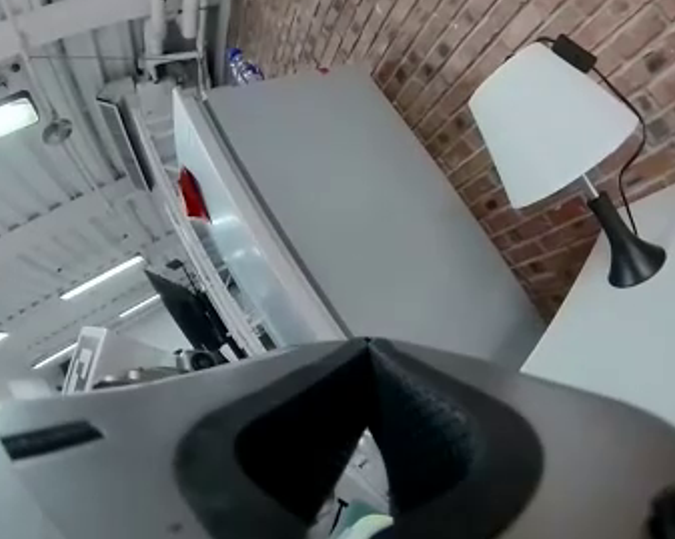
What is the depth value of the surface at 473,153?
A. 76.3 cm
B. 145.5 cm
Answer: A
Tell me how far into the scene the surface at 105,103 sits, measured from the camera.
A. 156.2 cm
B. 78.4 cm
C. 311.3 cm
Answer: A
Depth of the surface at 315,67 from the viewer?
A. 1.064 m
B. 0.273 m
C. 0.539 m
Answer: A
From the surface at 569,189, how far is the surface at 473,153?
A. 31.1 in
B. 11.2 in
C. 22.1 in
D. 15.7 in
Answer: B
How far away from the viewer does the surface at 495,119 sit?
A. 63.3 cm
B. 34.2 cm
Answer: B
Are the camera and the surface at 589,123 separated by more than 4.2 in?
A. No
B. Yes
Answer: B
